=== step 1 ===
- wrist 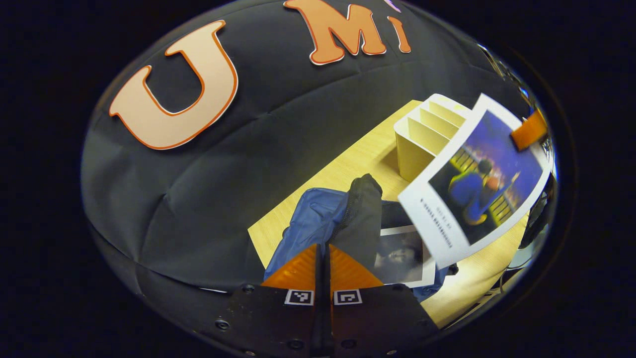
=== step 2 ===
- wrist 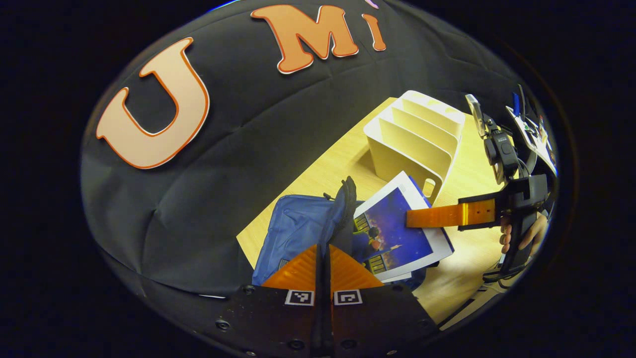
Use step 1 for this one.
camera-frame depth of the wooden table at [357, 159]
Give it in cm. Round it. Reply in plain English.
The distance from the camera to the wooden table at [357, 159] is 57 centimetres.

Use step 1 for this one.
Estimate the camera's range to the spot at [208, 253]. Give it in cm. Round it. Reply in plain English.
From where the picture was taken, the spot at [208, 253] is about 39 centimetres away.

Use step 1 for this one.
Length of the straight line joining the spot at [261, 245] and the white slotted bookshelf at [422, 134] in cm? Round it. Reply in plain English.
As the crow flies, the spot at [261, 245] to the white slotted bookshelf at [422, 134] is 64 centimetres.

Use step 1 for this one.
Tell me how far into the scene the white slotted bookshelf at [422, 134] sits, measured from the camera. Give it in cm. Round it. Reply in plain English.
Along the camera's viewing axis, the white slotted bookshelf at [422, 134] is 35 centimetres out.

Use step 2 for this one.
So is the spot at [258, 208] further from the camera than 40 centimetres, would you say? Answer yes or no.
yes

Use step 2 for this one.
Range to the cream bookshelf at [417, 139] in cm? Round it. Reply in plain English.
The estimated depth of the cream bookshelf at [417, 139] from the camera is 33 centimetres.

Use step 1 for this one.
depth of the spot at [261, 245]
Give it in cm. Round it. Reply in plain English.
Seen from the camera, the spot at [261, 245] lies at a depth of 48 centimetres.

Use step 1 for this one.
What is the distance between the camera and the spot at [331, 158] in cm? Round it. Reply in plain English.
The spot at [331, 158] appears at a camera distance of 59 centimetres.

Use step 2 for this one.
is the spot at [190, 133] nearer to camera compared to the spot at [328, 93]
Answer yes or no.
yes

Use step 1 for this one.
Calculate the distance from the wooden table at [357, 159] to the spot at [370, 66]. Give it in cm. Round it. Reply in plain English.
The distance separating the wooden table at [357, 159] and the spot at [370, 66] is roughly 41 centimetres.

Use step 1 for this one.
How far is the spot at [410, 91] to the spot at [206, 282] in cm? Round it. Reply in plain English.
From the spot at [410, 91] to the spot at [206, 282] it is 140 centimetres.

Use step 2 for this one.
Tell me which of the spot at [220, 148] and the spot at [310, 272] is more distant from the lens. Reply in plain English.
Of the spot at [220, 148] and the spot at [310, 272], the more distant from the viewpoint is the spot at [220, 148].

